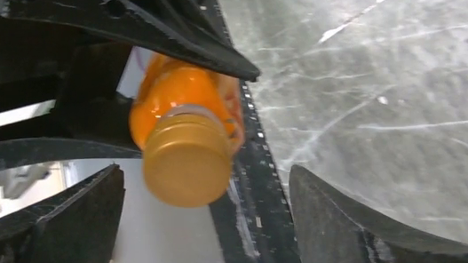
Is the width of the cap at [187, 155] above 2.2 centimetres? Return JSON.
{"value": true}
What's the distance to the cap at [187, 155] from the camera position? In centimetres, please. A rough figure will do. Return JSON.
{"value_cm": 14}
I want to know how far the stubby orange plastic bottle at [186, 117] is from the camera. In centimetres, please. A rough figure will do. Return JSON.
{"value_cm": 15}
